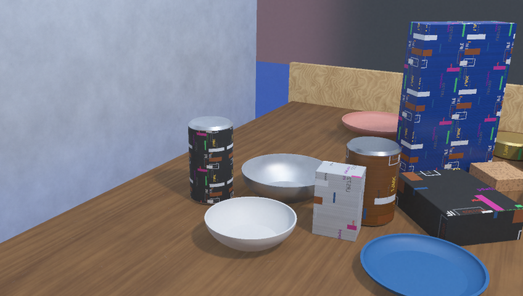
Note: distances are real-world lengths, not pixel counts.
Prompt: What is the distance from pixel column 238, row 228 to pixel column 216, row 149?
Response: 4.7 in.

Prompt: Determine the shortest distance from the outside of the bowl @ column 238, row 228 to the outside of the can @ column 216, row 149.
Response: 2.2 in.

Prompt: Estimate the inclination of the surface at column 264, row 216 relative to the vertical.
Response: 46 deg.

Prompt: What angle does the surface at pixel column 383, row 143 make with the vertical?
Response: 90 deg.

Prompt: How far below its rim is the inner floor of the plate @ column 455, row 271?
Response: 0.5 in.

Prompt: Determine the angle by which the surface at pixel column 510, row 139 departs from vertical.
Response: 89 deg.

